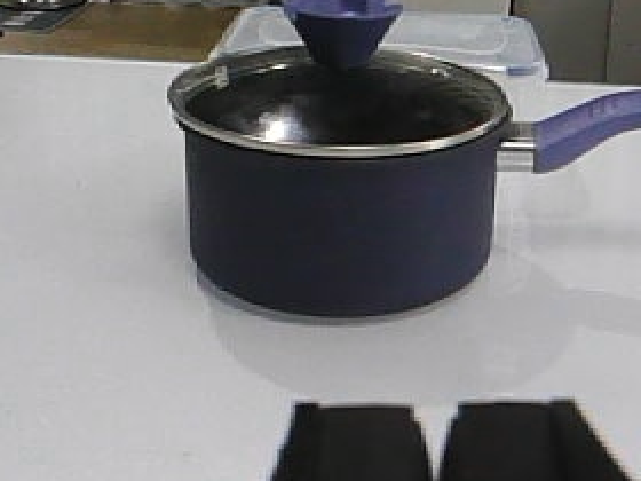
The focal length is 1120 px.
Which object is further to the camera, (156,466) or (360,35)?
(360,35)

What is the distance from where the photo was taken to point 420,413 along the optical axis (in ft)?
1.553

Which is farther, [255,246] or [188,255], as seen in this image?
[188,255]

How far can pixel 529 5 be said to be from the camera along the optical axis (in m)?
1.606

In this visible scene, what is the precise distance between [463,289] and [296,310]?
0.300ft

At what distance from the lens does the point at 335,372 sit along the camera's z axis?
506 millimetres

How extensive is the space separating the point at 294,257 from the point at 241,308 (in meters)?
0.045

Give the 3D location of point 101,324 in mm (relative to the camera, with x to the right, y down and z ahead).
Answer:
(-102, 39, 544)

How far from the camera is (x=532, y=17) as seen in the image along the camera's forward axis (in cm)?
161.1

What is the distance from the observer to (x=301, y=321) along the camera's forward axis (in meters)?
0.546

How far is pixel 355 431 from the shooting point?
109mm

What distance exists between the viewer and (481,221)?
0.569m

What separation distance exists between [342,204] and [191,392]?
4.15 inches

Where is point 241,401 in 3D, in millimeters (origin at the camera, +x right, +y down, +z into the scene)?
(-33, 68, 484)

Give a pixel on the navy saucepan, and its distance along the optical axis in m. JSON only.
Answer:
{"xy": [339, 172], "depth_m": 0.504}

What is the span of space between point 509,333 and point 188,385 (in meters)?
0.154

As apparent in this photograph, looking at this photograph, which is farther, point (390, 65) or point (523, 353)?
point (390, 65)

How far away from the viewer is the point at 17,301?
0.564 m
